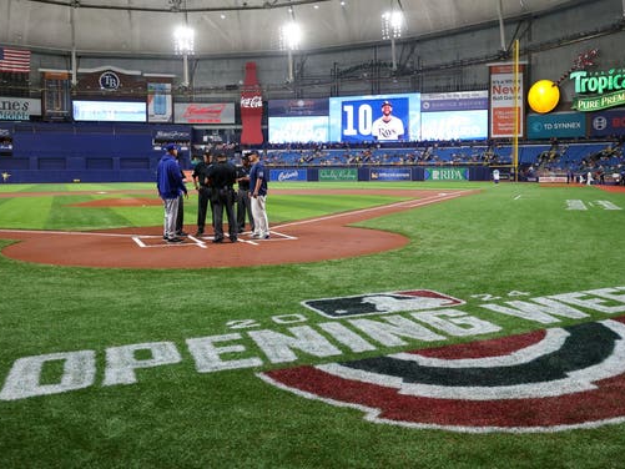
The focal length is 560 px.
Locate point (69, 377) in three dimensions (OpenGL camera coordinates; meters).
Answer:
(-1.80, -1.06, -4.24)

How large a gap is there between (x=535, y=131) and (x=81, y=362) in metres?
60.3

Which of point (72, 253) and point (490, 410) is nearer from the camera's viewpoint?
point (490, 410)

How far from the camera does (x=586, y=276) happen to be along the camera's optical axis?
795 cm

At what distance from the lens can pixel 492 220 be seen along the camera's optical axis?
16.8 meters

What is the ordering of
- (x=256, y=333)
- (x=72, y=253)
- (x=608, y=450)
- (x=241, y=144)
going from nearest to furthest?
(x=608, y=450) < (x=256, y=333) < (x=72, y=253) < (x=241, y=144)

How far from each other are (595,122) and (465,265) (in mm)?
52343

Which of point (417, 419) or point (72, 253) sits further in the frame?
point (72, 253)

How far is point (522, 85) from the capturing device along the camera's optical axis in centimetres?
5922

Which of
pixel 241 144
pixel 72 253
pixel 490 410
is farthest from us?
pixel 241 144

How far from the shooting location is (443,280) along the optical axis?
7930 mm

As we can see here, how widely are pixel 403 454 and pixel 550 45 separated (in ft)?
194

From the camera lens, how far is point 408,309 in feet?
20.4

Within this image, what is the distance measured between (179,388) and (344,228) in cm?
1172

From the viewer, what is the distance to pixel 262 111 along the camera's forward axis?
7375 cm

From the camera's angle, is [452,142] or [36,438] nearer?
[36,438]

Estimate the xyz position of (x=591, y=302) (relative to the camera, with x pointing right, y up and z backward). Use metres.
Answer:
(3.25, -0.79, -6.40)

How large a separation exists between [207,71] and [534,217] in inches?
2665

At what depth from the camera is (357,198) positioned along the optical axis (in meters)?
29.3

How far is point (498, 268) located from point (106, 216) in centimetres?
1480

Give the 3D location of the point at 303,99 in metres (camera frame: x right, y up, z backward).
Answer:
(-1.09, 17.43, -72.38)

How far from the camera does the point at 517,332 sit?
17.3 feet

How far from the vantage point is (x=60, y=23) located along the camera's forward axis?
2810 inches
